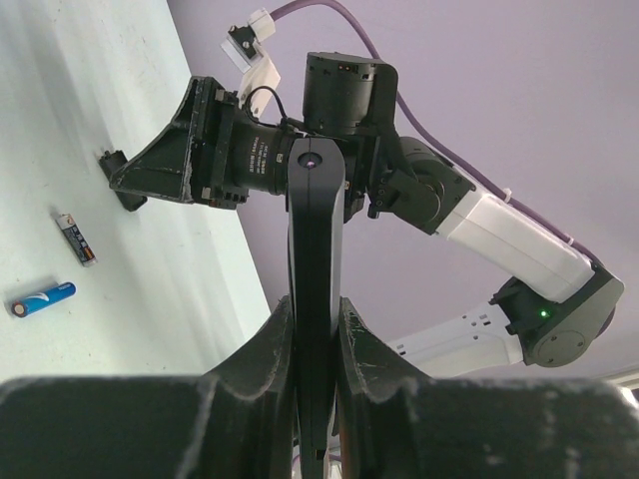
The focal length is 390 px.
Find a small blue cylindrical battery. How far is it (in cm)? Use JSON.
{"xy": [25, 306], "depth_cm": 23.1}
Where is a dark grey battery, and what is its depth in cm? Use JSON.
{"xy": [67, 225], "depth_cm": 28.8}
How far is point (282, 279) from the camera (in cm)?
80.8
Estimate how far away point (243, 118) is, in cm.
33.1
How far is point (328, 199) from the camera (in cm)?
8.2
